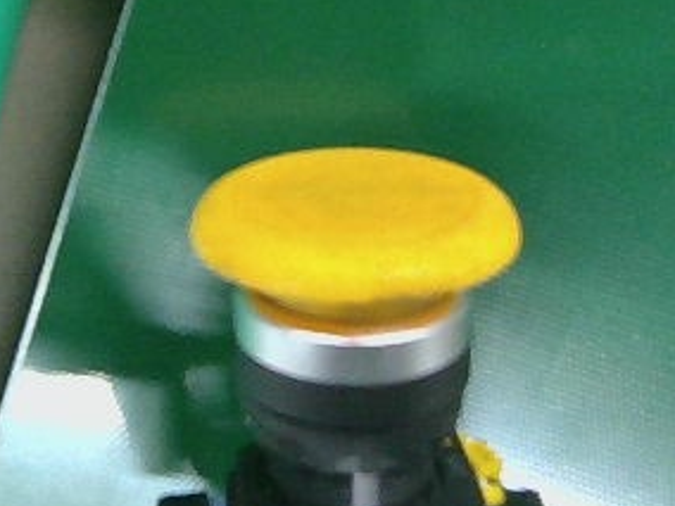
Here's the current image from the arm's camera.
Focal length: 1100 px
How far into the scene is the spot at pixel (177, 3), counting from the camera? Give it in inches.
6in.
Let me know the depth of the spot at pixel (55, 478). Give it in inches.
7in.
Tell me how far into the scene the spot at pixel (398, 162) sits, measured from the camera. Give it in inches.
6in.
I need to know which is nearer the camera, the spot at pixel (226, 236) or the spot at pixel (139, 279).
The spot at pixel (226, 236).
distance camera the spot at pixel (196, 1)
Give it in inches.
6in.
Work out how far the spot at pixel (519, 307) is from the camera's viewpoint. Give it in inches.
7in.
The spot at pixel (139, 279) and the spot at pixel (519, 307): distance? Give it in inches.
2in.
